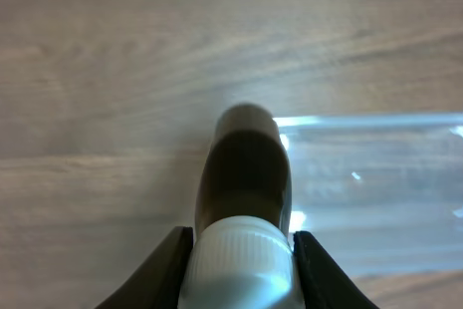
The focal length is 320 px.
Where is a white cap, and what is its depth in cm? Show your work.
Position in the image: (242, 275)
Edges: (188, 262), (294, 262)
Apparent span = 294 - 188 = 106 px
Actual span: about 2.5 cm
Distance from the camera = focal length * actual span / apparent span = 320 * 2.5 / 106 = 7.5 cm
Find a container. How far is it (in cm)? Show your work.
Position in the image: (425, 193)
Edges: (416, 115), (420, 271)
Apparent span = sqrt((420 - 416)^2 + (271 - 115)^2) = 156 px
Actual span: about 18.3 cm
Distance from the camera = focal length * actual span / apparent span = 320 * 18.3 / 156 = 37.5 cm
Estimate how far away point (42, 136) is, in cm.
34.7
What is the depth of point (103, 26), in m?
0.354
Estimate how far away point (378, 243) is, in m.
0.371
